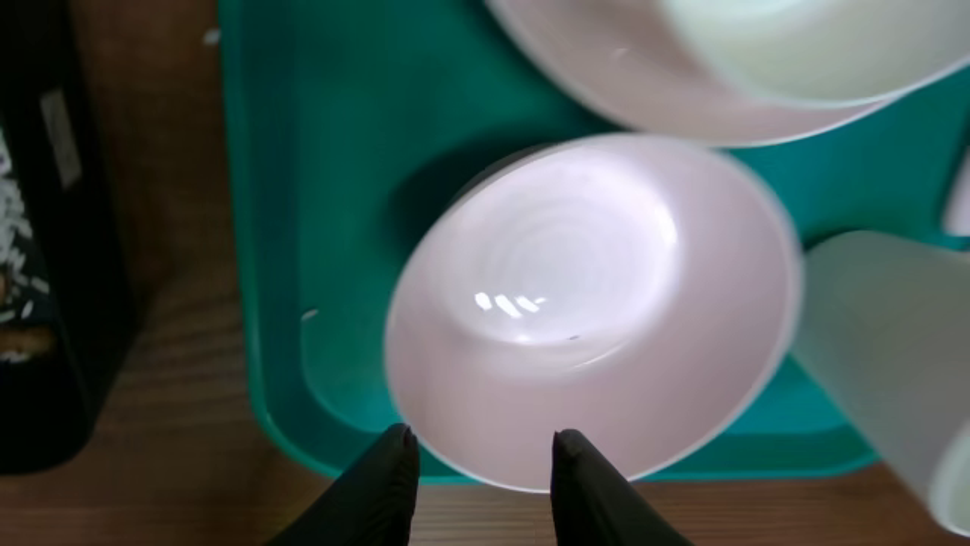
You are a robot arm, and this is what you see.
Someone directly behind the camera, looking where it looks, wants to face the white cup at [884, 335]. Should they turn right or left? Right.
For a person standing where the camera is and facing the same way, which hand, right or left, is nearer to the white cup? Right.
